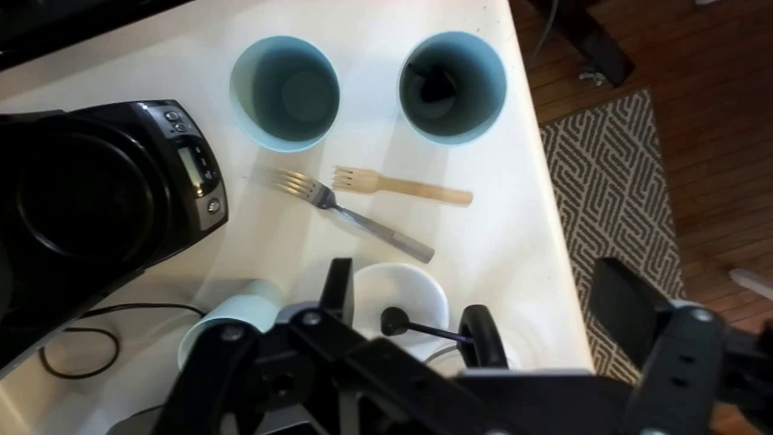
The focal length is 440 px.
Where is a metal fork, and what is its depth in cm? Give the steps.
Pixel: (291, 182)
Edge pixels: (272, 172), (433, 253)
Size in the image = sqrt((433 - 272)**2 + (253 - 172)**2) = 180 px
Real size ~ 20.1 cm
Depth = focal length * real size / size in the image = 440 * 20.1 / 180 = 49.1 cm
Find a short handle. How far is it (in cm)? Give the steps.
Pixel: (414, 248)
Edge pixels: (337, 210), (432, 257)
Size in the image = sqrt((432 - 337)**2 + (257 - 210)**2) = 106 px
Real size ~ 12.1 cm
Depth = focal length * real size / size in the image = 440 * 12.1 / 106 = 50.2 cm
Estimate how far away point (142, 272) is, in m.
0.467
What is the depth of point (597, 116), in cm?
142.1
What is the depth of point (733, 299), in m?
1.608
